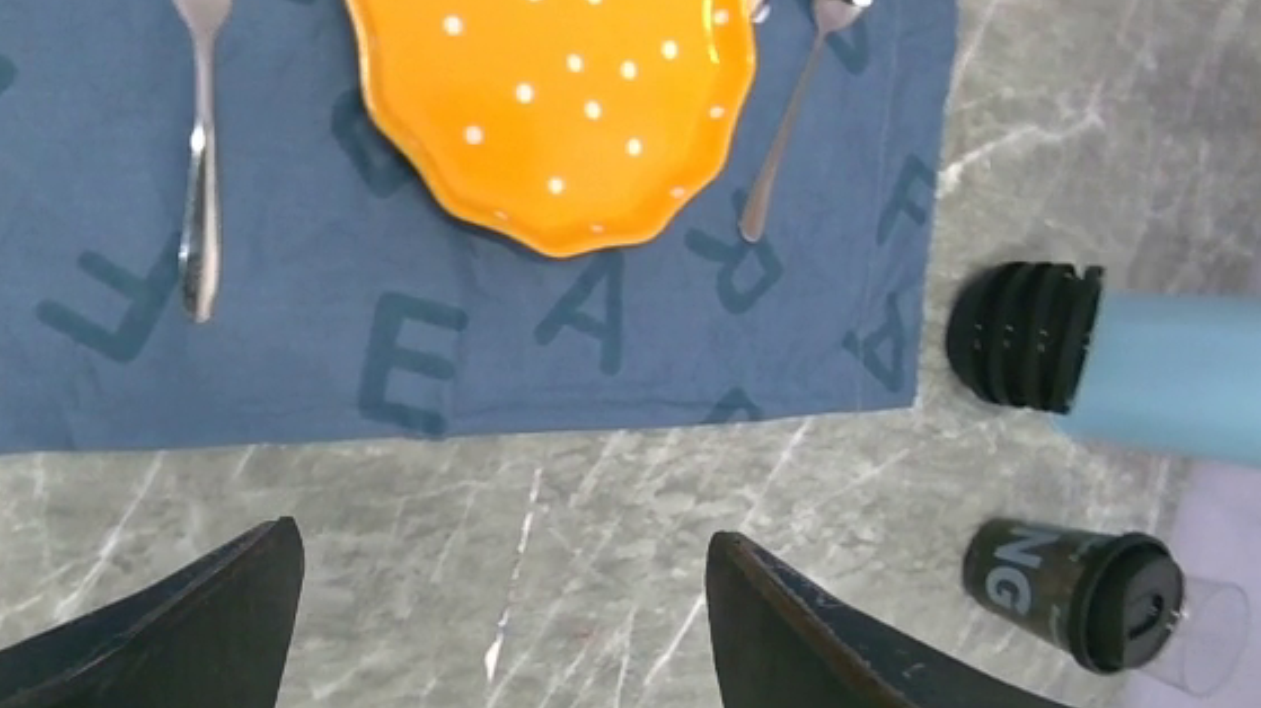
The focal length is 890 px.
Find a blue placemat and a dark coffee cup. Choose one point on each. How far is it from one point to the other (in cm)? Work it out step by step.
Blue placemat: pixel (497, 343), depth ~ 40.7 cm
Dark coffee cup: pixel (1070, 591), depth ~ 52.1 cm
Gap in the image plane ~ 36.2 cm
Depth gap = 52.1 - 40.7 = 11.4 cm
Total distance = sqrt(gap in the image plane**2 + depth gap**2) = sqrt(36.2**2 + 11.4**2) = 38.0 cm
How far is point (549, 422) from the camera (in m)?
0.427
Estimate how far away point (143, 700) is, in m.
0.091
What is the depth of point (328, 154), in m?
0.357
